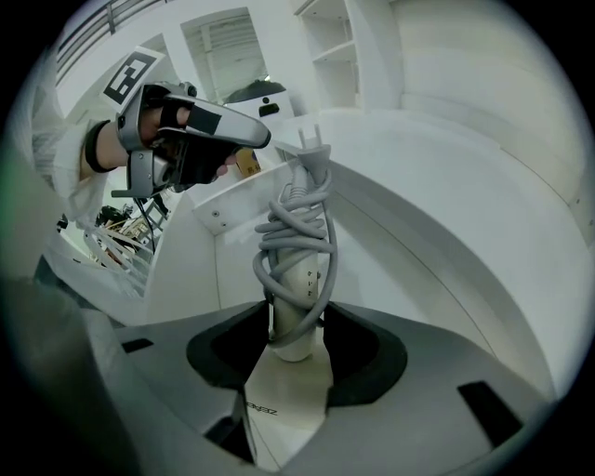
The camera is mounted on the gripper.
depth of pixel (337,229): 22.9 cm
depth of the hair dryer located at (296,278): 8.7 cm
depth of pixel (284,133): 25.4 cm
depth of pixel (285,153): 26.0 cm
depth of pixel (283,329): 8.8 cm
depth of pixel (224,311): 6.8 cm
